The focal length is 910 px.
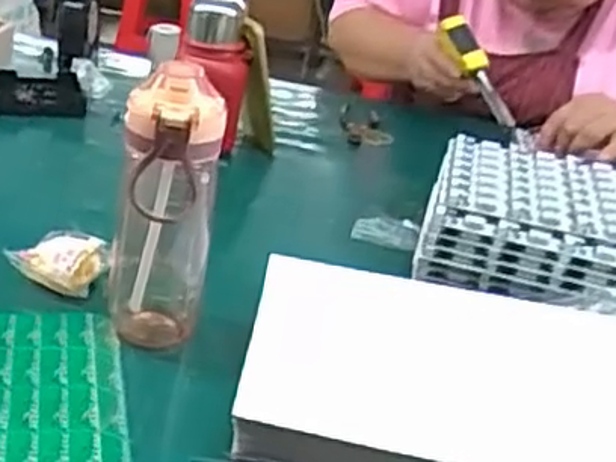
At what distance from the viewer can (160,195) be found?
2.072 ft

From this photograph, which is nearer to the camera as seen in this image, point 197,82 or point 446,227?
point 197,82

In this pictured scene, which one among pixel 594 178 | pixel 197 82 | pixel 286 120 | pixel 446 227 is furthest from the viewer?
pixel 286 120

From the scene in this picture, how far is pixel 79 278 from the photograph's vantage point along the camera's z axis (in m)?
0.75

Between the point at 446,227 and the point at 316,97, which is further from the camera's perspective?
the point at 316,97

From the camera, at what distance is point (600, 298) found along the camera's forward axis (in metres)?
0.82

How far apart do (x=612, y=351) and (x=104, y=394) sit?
0.41 meters

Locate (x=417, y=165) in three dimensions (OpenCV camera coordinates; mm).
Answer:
(127, -81, 1142)

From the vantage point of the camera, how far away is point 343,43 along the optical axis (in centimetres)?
142.6

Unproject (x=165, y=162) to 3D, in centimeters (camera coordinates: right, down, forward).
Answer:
(-10.0, -4.8, 62.6)

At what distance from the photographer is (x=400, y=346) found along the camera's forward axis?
2.631 feet

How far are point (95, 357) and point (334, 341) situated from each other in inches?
8.70

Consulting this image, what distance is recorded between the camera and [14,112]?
1091 millimetres

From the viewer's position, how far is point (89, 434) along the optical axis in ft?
1.95

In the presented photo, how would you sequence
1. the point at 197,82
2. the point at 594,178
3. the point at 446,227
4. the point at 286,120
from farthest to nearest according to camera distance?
the point at 286,120
the point at 594,178
the point at 446,227
the point at 197,82

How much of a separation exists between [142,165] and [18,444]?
205 mm

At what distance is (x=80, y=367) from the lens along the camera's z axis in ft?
2.14

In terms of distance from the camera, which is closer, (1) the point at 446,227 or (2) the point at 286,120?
(1) the point at 446,227

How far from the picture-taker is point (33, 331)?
0.68 metres

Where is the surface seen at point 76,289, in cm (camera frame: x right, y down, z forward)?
(-19.4, 5.0, 74.3)

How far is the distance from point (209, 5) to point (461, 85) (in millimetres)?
365

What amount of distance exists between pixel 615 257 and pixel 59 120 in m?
0.64

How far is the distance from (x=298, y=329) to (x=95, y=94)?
0.53 meters
